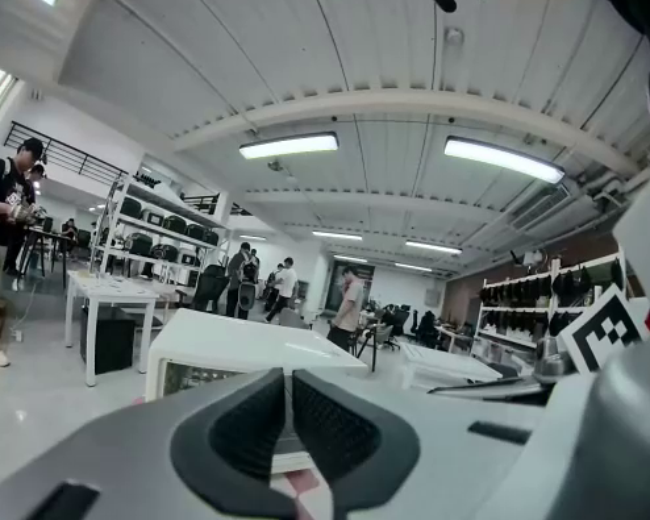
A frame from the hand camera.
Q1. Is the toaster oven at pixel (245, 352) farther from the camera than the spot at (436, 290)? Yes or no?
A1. No

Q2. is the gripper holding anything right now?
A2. no, it doesn't look like there's anything between its fingers.

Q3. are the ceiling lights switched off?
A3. no, they're on.

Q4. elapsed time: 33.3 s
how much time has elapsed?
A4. 33.3 seconds have elapsed.

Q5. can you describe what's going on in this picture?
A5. it's a wide-angle view of a big white workshop or lab, with a gripper's dark fingers up close and a white boxy appliance just past them. several people are standing around in the background among tables and shelves full of gear. long lights hang from the ceiling, and there's a black and white square marker on the right.

